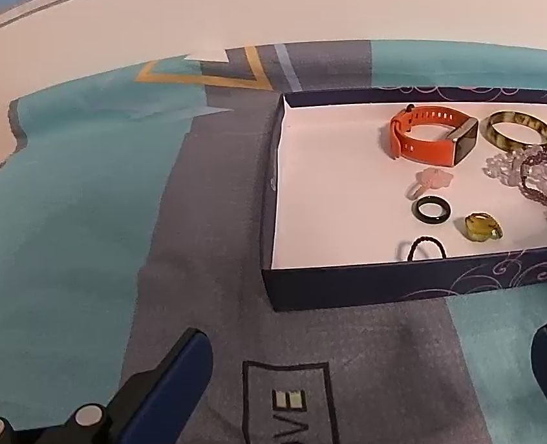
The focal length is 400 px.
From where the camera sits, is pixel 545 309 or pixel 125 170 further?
pixel 125 170

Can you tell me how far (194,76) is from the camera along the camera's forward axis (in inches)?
15.02

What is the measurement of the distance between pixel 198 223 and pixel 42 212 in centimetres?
15.0

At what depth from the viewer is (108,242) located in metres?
0.253

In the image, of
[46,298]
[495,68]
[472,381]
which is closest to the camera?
[472,381]

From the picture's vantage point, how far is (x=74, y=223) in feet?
0.895

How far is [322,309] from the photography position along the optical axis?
0.193 metres

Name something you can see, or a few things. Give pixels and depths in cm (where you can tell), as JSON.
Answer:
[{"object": "shallow dark blue box", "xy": [432, 287], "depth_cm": 17.8}, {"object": "small dark band", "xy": [419, 248]}, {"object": "yellow stone ring", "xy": [481, 229]}, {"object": "black ring", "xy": [429, 209]}, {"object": "orange watch", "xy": [429, 130]}, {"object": "mottled bangle", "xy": [520, 130]}]

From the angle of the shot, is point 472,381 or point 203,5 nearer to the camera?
point 472,381

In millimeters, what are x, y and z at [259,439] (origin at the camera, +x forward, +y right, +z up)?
(148, -10, -90)

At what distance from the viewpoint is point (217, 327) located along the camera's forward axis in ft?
0.635

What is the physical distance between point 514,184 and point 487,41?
0.204 meters

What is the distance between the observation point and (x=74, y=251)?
0.250 m

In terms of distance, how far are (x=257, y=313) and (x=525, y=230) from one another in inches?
6.51

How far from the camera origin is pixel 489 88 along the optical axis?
287 millimetres

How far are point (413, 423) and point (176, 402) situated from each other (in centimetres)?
10.4

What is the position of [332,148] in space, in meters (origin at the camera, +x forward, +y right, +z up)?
(0.292, 0.043, 0.055)

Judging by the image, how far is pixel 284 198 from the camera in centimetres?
25.6
